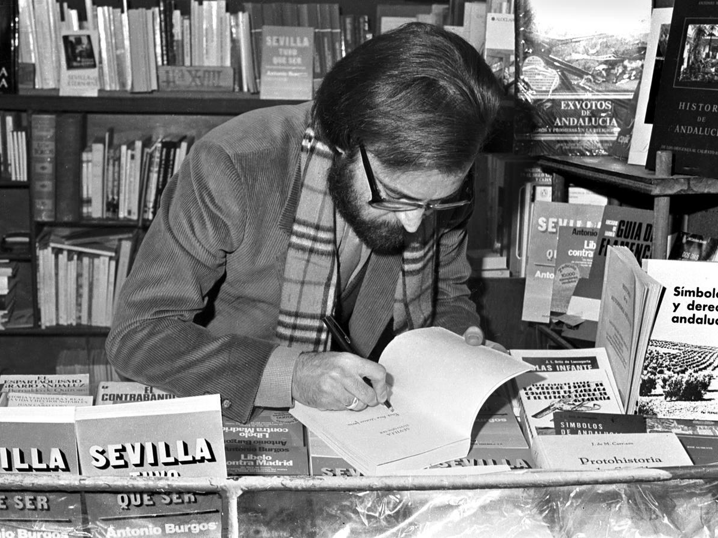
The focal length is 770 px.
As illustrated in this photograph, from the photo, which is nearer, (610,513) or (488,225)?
(610,513)

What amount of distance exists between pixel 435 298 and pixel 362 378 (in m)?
0.53

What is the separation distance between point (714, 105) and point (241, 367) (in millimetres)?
1015

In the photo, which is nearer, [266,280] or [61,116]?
[266,280]

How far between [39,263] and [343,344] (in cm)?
185

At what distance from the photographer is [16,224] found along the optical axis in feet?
9.94

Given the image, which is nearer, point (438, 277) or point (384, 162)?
point (384, 162)

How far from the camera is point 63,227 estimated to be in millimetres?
2916

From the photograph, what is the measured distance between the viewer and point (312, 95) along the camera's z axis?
270 centimetres

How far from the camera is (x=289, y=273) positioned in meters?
1.43

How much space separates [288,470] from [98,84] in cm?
216

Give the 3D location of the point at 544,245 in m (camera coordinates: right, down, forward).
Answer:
(0.50, -0.06, 2.06)

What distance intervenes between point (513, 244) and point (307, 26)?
3.49 feet

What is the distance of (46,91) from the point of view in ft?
9.06

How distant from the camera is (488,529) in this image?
0.80 meters

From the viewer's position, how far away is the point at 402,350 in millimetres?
1239

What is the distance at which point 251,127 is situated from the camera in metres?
1.43

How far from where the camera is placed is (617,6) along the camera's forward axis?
1.95 metres

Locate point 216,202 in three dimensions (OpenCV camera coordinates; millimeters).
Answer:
(-248, -116, 1334)

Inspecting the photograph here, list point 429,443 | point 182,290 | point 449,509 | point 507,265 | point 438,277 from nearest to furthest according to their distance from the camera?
point 449,509
point 429,443
point 182,290
point 438,277
point 507,265

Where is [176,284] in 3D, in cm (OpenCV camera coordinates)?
(-31, 3, 130)

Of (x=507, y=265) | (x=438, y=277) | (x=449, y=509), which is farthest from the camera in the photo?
(x=507, y=265)

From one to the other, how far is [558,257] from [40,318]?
1939 millimetres
